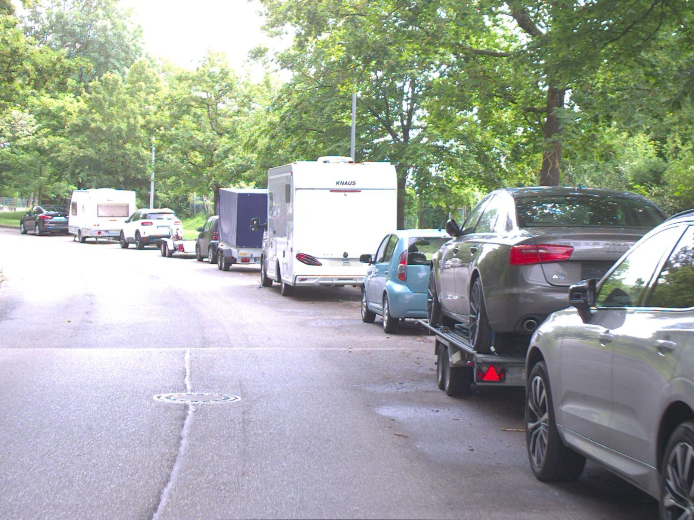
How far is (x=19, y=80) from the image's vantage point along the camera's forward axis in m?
26.7

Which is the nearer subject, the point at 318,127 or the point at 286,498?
the point at 286,498

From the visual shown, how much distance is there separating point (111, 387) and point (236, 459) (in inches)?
164

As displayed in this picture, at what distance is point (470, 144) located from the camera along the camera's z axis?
39.8 metres

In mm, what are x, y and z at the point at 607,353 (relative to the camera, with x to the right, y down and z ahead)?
(1341, 479, 7673)

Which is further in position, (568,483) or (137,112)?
(137,112)

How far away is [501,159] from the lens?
138 ft

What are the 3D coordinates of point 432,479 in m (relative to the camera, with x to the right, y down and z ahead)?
(0.53, 1.35, 9.24)

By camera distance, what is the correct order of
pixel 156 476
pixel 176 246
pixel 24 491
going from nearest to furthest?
1. pixel 24 491
2. pixel 156 476
3. pixel 176 246

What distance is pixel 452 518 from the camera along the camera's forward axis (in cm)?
798

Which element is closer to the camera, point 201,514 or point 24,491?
point 201,514

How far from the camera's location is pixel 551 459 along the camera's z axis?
893 centimetres

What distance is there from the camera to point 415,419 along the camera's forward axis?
12.1 m

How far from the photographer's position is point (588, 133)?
112 feet

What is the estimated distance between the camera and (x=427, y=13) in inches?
1205

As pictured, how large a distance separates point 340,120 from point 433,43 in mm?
5163

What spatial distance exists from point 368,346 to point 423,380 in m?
4.31

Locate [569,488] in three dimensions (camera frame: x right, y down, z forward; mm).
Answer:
(1323, 1353, 8864)

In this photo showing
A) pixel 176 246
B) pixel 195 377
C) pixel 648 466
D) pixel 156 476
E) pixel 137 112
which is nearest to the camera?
pixel 648 466

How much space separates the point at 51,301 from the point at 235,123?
121ft

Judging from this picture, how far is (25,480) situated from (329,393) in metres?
5.30

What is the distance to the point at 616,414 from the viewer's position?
7396 millimetres

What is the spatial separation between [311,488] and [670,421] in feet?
9.27
